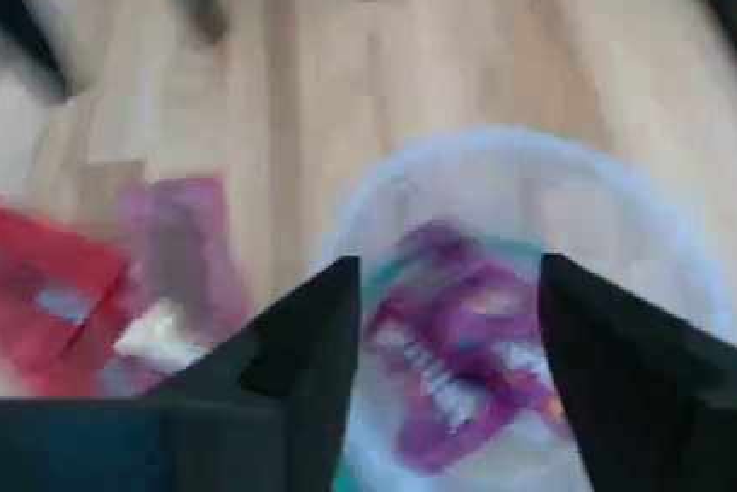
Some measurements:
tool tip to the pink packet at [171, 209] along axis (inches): 6.8
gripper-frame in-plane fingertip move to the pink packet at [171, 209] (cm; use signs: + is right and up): -13.2, -5.8
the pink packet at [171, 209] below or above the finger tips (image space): above
